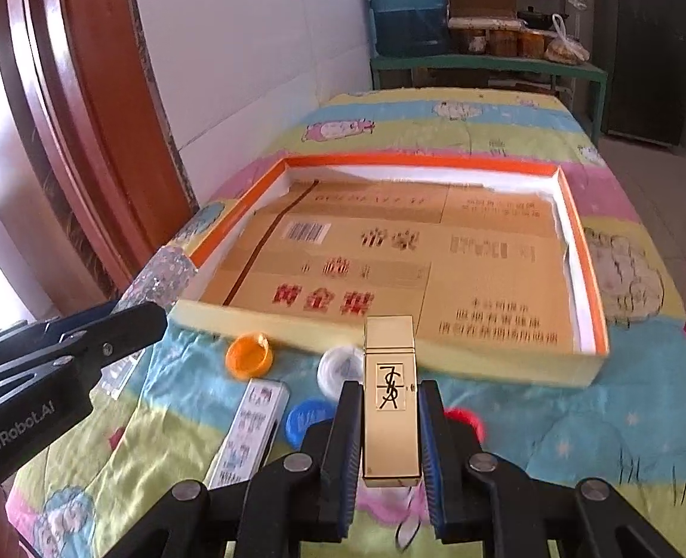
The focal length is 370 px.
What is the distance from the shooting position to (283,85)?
60.1 cm

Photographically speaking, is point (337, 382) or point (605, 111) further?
point (605, 111)

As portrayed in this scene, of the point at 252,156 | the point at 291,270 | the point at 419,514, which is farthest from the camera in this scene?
the point at 252,156

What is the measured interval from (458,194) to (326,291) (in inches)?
6.73

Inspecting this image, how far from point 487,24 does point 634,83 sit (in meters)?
1.279

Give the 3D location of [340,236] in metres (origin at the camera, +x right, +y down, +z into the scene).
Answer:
(-0.003, -0.036, 0.311)

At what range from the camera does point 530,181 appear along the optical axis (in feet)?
1.051

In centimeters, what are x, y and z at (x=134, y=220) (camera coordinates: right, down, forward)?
(-23.6, -6.7, 35.9)

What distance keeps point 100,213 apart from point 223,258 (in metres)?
0.190

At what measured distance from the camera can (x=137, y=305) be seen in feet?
0.475

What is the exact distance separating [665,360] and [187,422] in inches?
12.48

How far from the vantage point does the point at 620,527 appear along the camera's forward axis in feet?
0.132

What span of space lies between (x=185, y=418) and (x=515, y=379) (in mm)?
205

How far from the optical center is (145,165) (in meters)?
0.351

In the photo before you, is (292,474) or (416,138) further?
(416,138)

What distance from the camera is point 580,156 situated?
1.275ft

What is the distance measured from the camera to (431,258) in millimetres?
272

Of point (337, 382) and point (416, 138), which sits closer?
point (337, 382)

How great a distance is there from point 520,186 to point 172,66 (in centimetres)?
41.6

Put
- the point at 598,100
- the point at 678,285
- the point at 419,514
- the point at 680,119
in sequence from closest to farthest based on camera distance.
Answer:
the point at 419,514 → the point at 678,285 → the point at 598,100 → the point at 680,119

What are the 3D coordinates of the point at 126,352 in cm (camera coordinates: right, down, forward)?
(-9.2, 2.9, 13.2)

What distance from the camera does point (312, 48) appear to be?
0.690 metres

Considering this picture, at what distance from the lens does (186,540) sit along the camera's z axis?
49mm
